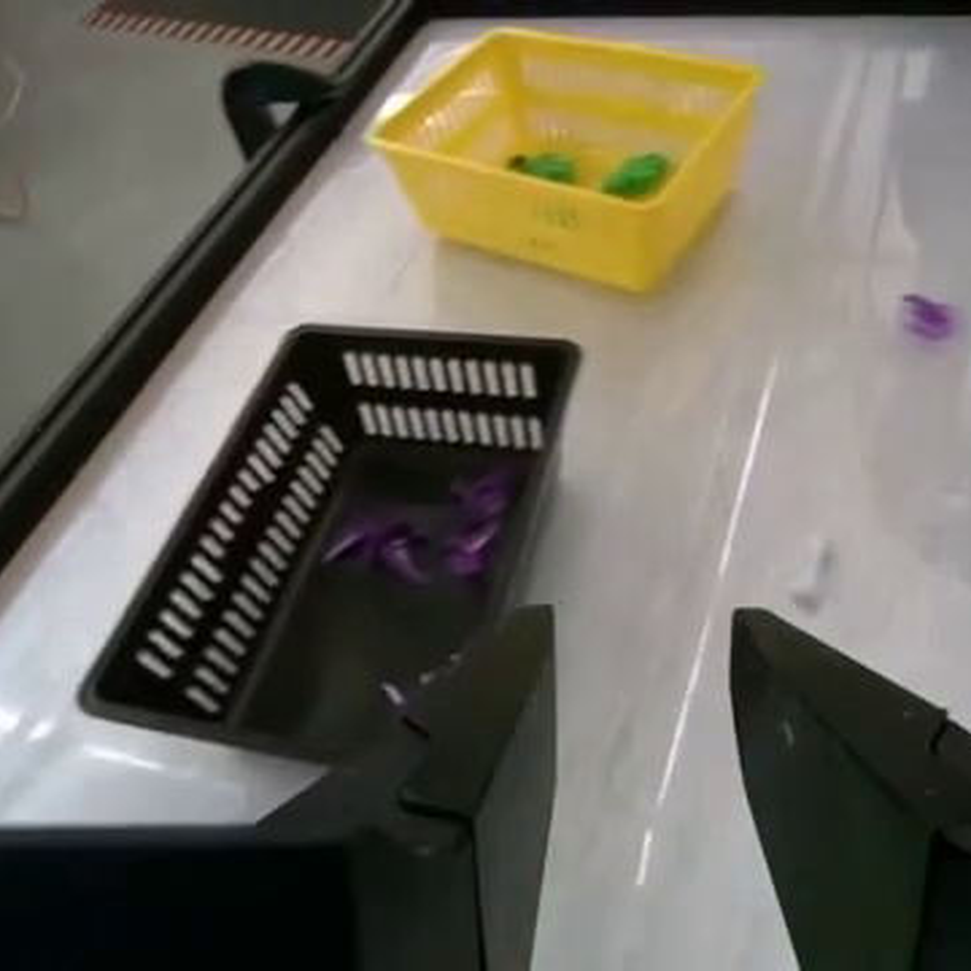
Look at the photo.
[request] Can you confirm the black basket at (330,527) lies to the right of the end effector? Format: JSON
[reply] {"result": false}
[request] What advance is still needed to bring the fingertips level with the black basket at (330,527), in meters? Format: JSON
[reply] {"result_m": 0.207}
